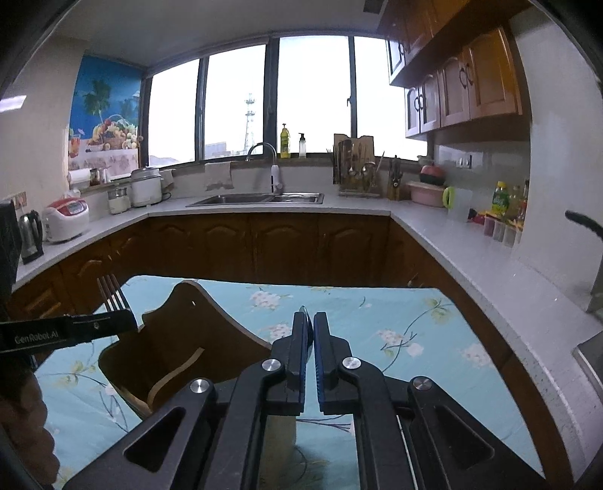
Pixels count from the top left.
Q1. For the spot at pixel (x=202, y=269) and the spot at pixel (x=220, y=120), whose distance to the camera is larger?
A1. The spot at pixel (x=220, y=120)

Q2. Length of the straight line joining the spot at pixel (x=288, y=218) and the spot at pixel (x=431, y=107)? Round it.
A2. Roughly 1.0 meters

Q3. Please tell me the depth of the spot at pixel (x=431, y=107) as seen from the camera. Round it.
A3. Roughly 0.9 meters

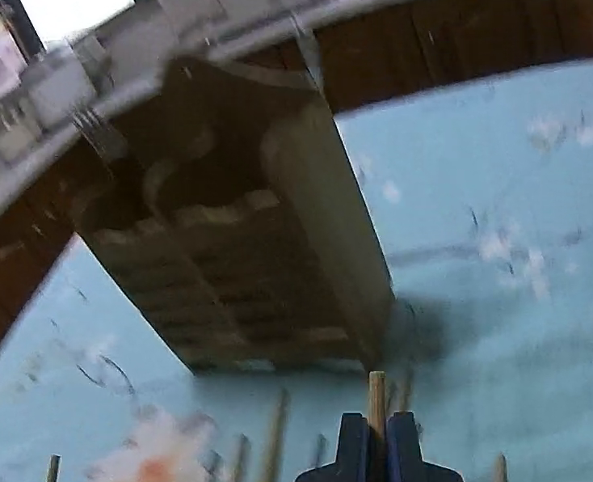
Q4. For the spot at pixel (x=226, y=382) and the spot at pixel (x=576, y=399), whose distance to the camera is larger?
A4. The spot at pixel (x=226, y=382)

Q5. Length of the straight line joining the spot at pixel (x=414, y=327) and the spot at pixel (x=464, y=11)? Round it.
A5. Roughly 1.0 meters

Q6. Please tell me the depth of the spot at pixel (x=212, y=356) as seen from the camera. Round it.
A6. Roughly 0.3 meters

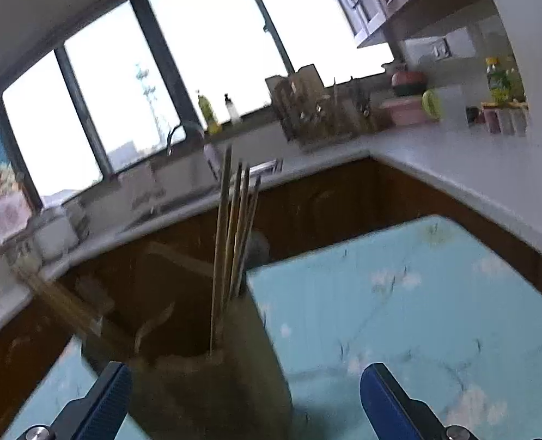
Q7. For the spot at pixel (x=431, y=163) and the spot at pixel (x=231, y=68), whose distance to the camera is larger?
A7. The spot at pixel (x=231, y=68)

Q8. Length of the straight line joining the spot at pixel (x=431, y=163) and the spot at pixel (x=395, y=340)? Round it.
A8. Roughly 0.5 meters

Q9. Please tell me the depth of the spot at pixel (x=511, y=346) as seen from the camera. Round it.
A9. Roughly 0.2 meters

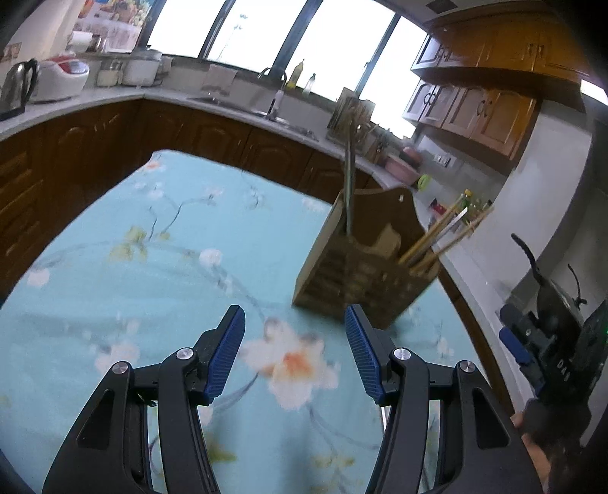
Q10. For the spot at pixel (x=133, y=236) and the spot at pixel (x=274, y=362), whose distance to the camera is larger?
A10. The spot at pixel (x=133, y=236)

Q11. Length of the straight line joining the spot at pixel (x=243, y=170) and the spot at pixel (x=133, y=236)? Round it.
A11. Roughly 1.0 meters

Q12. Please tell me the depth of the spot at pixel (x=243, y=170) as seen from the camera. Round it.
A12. Roughly 1.2 meters

